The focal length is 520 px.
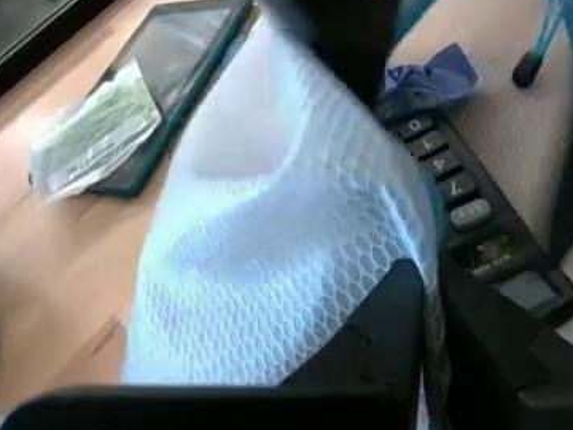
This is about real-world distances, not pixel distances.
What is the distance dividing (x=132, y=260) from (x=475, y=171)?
20.5cm

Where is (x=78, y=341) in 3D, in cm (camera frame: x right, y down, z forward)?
(-11.1, 6.8, 30.5)

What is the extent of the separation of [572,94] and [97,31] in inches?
17.26

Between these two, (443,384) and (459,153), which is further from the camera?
(459,153)

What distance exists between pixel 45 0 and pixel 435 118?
127.70 inches

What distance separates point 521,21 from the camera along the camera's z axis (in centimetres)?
28.0

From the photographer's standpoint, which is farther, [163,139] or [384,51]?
[163,139]

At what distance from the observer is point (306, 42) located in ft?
0.557

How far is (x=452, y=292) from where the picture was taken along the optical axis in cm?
8.3

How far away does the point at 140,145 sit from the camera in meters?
0.366

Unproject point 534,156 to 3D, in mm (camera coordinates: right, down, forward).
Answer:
(118, -28, 230)

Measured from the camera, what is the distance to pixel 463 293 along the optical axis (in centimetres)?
8.3

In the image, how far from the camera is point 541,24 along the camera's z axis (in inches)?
10.69

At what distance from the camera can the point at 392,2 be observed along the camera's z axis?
0.181 metres

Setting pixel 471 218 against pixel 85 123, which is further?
pixel 85 123

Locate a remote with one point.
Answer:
(476,212)

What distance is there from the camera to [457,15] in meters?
0.308

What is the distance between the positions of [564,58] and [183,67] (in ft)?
0.872
